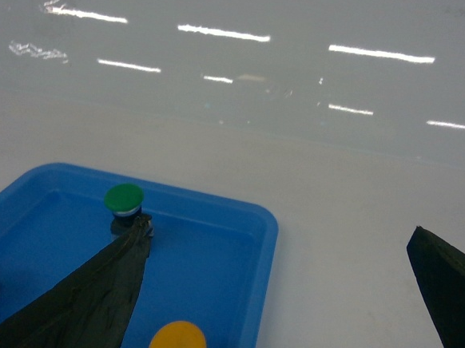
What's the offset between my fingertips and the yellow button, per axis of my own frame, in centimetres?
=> 6 to the left, then 15 down, then 6 forward
